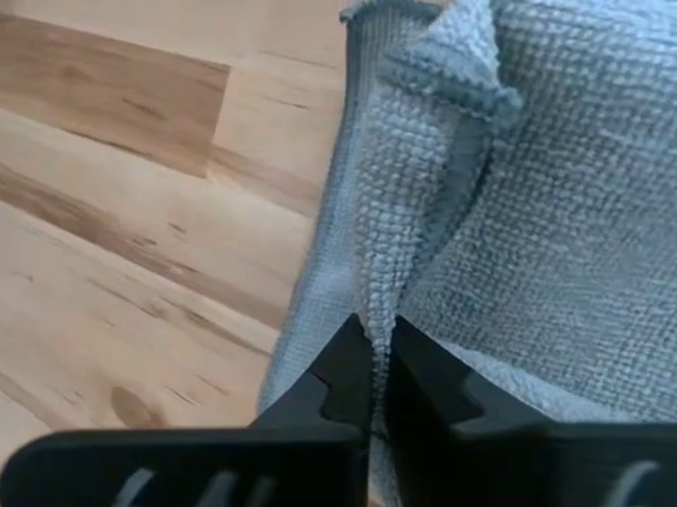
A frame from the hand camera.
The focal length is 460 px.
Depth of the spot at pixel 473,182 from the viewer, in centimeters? About 11.5 cm from the camera.
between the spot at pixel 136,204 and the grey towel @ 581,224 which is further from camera Looks like the spot at pixel 136,204.
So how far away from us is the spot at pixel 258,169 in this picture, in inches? 6.5 in.
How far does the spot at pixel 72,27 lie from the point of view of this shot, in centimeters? About 19.5 cm.
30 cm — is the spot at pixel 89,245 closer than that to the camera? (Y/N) Y
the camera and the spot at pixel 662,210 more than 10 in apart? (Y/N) N
